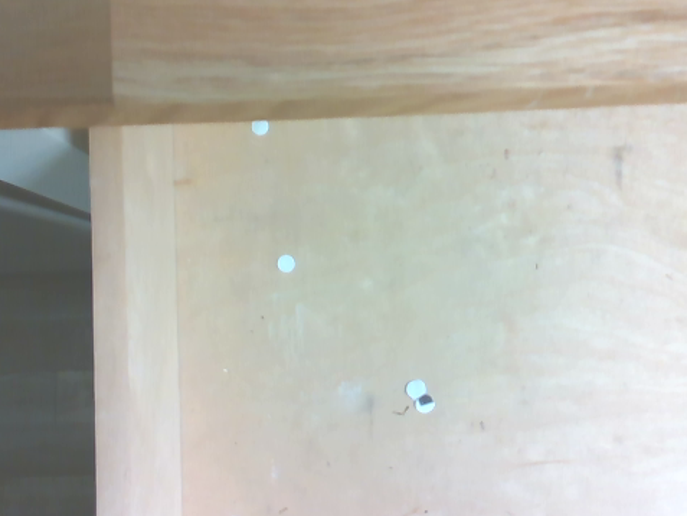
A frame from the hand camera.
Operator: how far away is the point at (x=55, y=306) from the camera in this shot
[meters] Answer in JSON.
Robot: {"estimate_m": 1.26}
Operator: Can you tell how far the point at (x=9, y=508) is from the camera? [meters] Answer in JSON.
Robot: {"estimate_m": 1.25}
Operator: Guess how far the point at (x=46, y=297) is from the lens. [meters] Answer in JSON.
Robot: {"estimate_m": 1.26}
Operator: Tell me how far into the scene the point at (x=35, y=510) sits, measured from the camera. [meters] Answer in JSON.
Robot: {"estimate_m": 1.25}
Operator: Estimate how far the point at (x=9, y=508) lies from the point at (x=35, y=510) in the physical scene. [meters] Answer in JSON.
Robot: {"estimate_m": 0.04}
